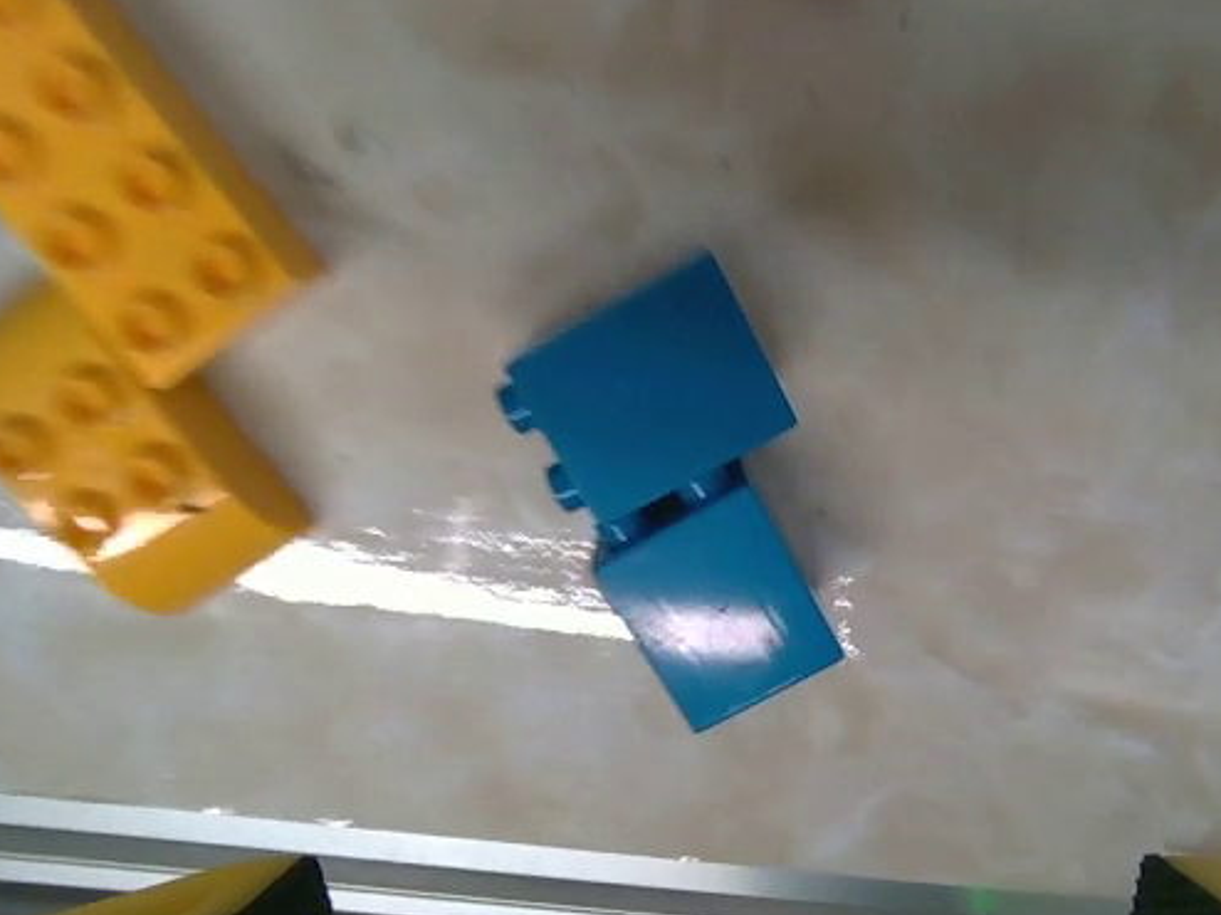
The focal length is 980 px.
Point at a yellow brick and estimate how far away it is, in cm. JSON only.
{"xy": [63, 117], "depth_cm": 14.9}
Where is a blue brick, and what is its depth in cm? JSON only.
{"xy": [656, 389], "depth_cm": 16.0}
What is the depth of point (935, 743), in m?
0.222
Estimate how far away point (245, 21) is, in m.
0.164
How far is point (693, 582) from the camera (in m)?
0.170
